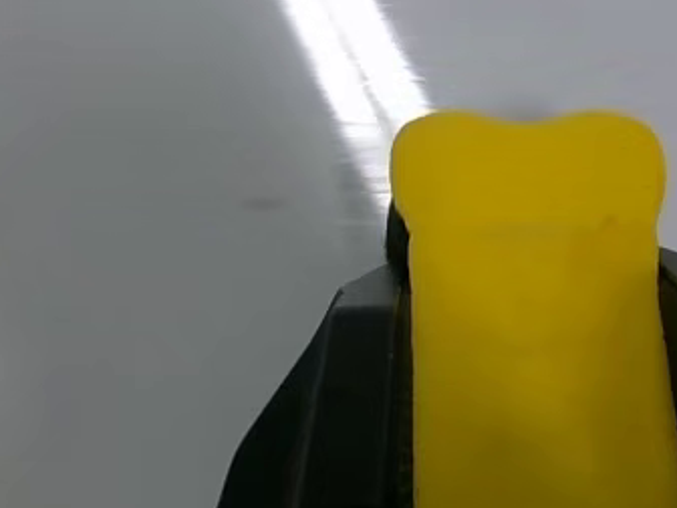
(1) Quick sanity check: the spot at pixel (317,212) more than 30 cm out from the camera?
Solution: No.
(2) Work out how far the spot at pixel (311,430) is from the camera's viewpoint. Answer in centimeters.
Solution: 6.6 cm.
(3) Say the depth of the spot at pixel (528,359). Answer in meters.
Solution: 0.078 m.
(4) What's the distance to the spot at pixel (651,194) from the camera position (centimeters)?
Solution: 8.6 cm.
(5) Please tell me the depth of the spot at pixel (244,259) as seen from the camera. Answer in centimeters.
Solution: 11.7 cm.
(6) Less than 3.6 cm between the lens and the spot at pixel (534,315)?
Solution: No.
